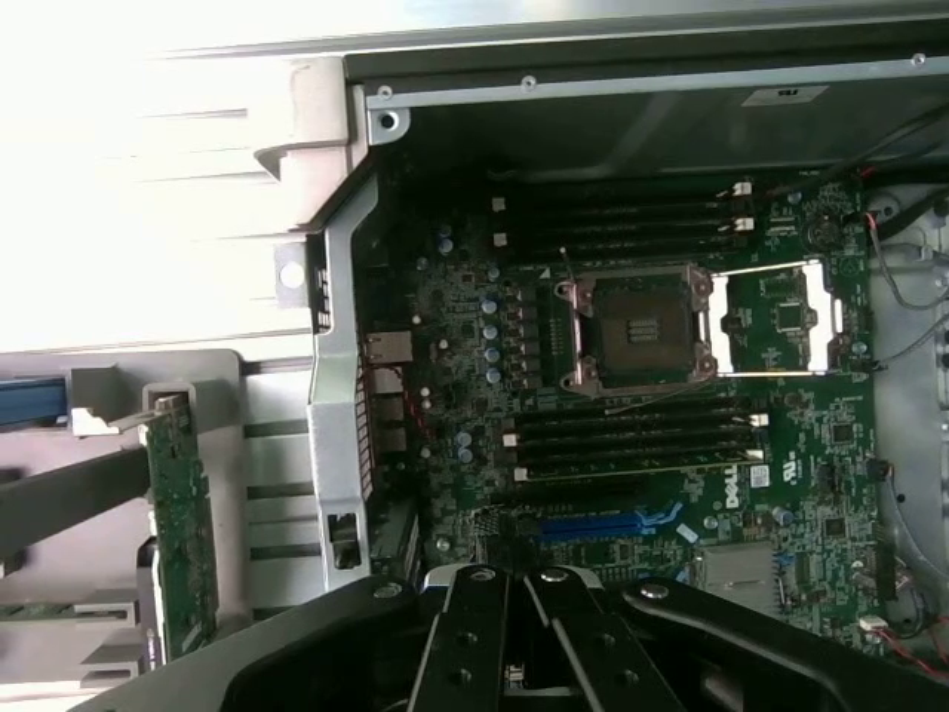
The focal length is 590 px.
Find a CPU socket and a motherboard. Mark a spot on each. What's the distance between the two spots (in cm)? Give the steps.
CPU socket: pixel (638, 319), depth ~ 35.0 cm
Motherboard: pixel (617, 371), depth ~ 35.0 cm
Difference in the image plane ~ 3.3 cm
Depth difference = 35.0 - 35.0 = 0.0 cm
Straight-line distance = sqrt(difference in the image plane**2 + depth difference**2) = sqrt(3.3**2 + 0.0**2) = 3.3 cm
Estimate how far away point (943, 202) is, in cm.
36.8
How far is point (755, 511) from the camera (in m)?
0.357
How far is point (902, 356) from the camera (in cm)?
36.5
